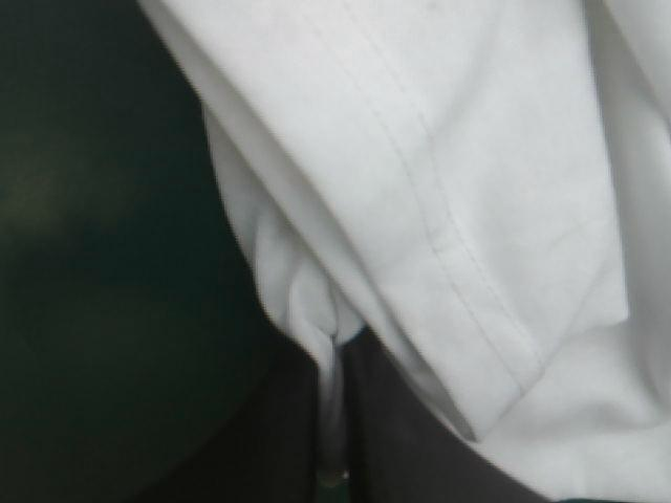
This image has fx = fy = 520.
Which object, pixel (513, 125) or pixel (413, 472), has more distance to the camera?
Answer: Pixel (513, 125).
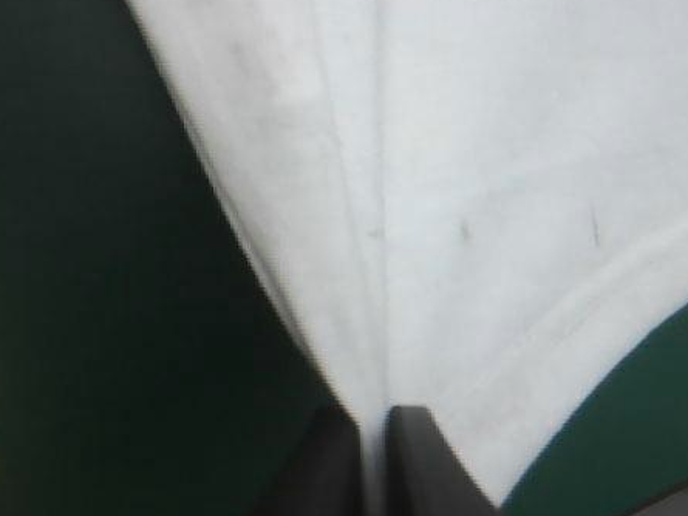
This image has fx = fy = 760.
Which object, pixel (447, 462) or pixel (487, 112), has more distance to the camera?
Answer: Pixel (487, 112).
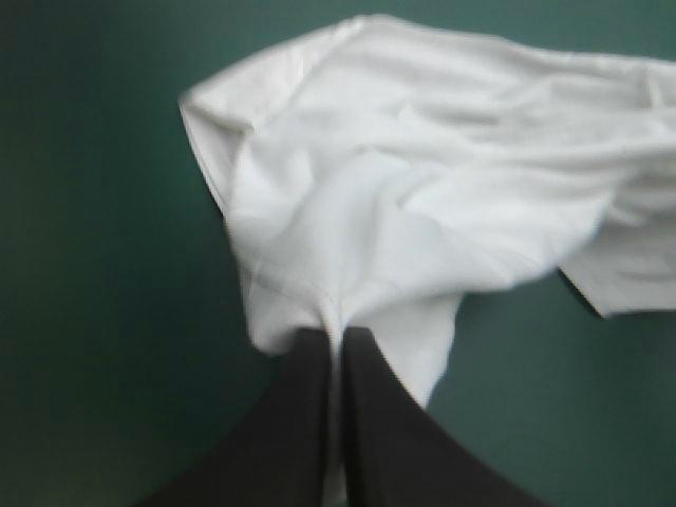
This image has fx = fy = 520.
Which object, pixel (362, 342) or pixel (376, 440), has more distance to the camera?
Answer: Pixel (362, 342).
